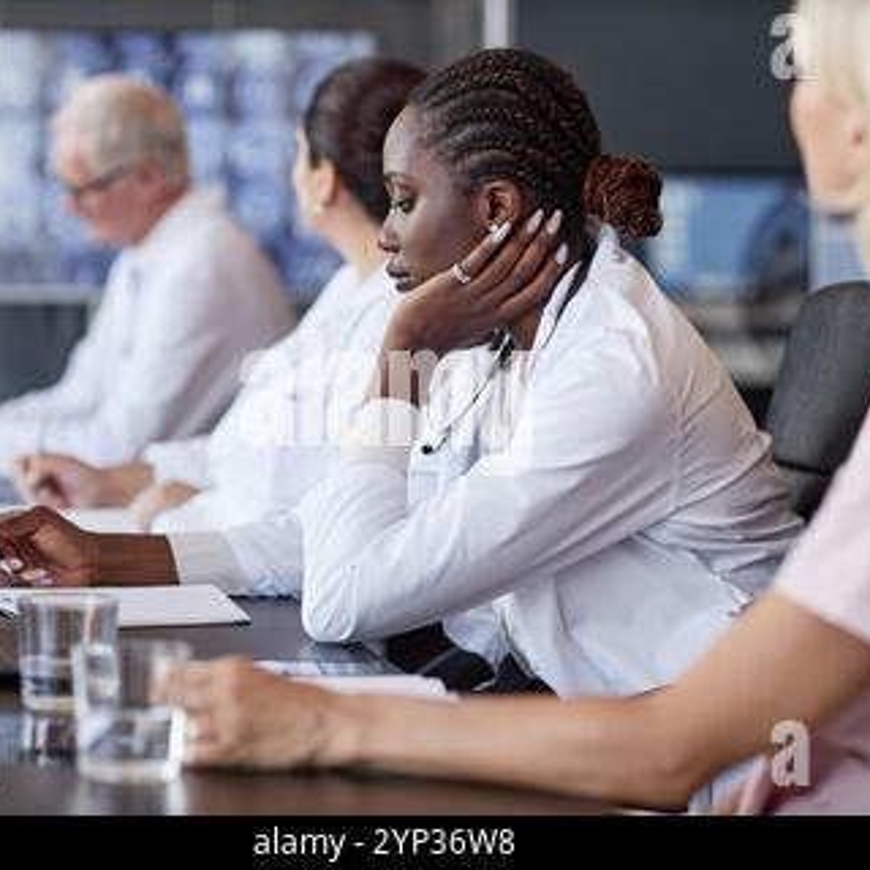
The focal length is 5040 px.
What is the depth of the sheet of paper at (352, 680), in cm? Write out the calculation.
Edges: (266, 670), (441, 680)
Actual span ~ 12.4 cm
Span in the image = sqrt((441 - 266)**2 + (680 - 670)**2) = 175 px
Depth = focal length * actual span / span in the image = 5040 * 12.4 / 175 = 357.1 cm
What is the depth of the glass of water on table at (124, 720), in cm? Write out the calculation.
Edges: (131, 640), (131, 784)
Actual span ~ 9.4 cm
Span in the image = 784 - 640 = 144 px
Depth = focal length * actual span / span in the image = 5040 * 9.4 / 144 = 329.0 cm
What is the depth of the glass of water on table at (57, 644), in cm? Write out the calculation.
Edges: (67, 591), (67, 713)
Actual span ~ 8.4 cm
Span in the image = 713 - 591 = 122 px
Depth = focal length * actual span / span in the image = 5040 * 8.4 / 122 = 347.0 cm
